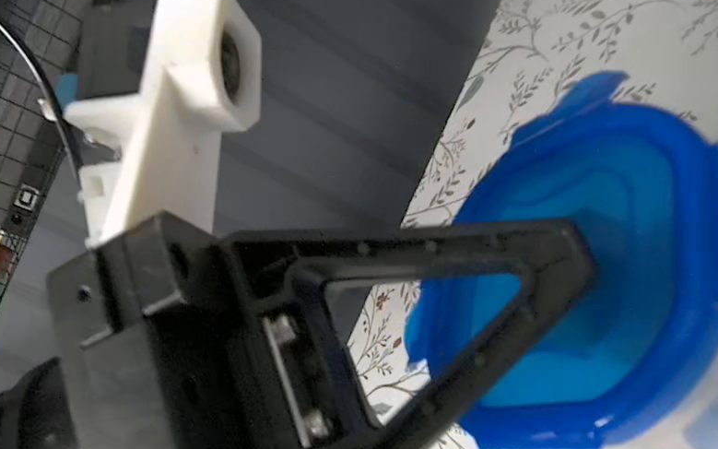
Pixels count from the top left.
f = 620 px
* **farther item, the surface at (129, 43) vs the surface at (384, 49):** The surface at (384, 49)
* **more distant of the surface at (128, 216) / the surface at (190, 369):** The surface at (128, 216)
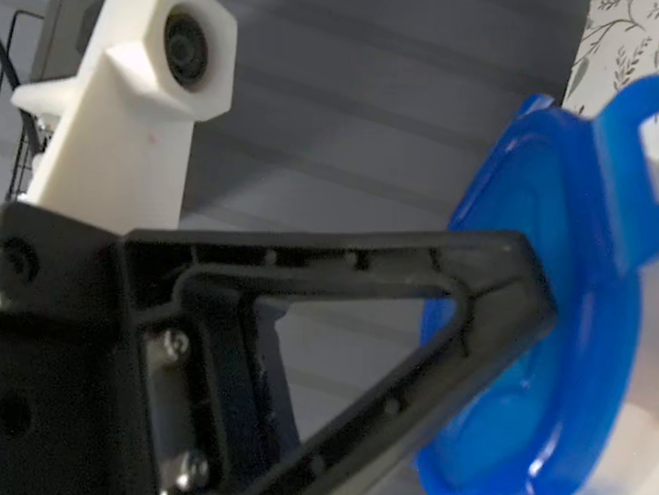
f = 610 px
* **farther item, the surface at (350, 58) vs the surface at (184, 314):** The surface at (350, 58)
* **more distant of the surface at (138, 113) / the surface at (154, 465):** The surface at (138, 113)
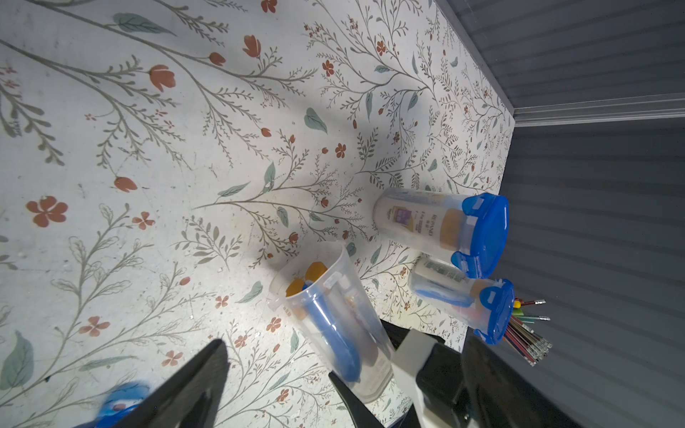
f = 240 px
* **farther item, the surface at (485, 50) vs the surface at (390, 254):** The surface at (485, 50)
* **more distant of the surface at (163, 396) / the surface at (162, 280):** The surface at (162, 280)
